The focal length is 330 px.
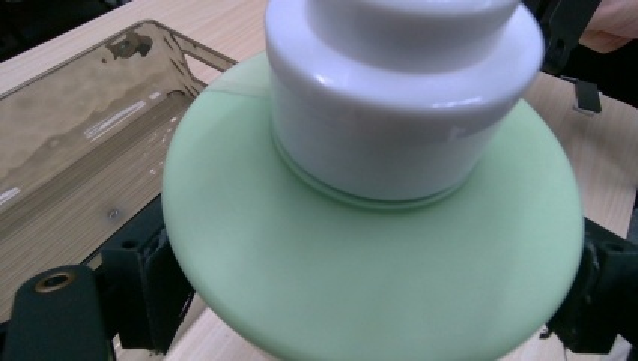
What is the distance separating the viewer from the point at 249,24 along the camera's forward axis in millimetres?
404

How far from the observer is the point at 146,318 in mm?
69

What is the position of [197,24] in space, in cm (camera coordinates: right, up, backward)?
(-14.9, 19.4, -40.4)

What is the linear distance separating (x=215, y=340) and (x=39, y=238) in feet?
0.525

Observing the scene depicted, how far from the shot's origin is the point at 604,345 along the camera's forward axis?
69 millimetres

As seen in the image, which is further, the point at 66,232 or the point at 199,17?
the point at 199,17

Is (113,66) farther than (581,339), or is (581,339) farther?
(113,66)

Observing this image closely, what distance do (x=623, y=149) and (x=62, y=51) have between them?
591mm

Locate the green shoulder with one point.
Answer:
[361,277]

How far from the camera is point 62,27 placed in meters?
1.395

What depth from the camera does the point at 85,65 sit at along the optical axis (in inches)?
9.90

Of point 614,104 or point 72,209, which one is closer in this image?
point 72,209

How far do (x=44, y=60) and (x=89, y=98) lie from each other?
0.545ft

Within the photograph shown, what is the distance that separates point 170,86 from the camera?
325 millimetres

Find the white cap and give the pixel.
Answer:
[399, 83]

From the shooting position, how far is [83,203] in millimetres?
260

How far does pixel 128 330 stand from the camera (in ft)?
0.231

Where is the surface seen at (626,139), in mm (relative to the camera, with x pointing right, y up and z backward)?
(288, 38, -301)

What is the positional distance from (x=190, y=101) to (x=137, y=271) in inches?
11.42
